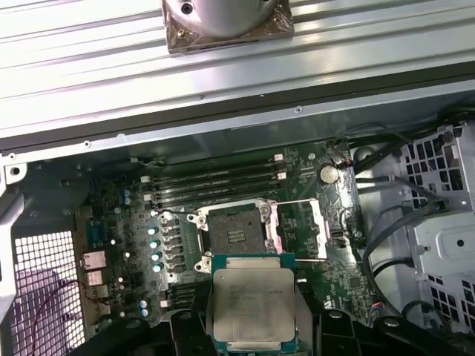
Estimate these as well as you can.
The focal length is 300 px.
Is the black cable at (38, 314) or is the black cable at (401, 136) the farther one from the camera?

The black cable at (401, 136).

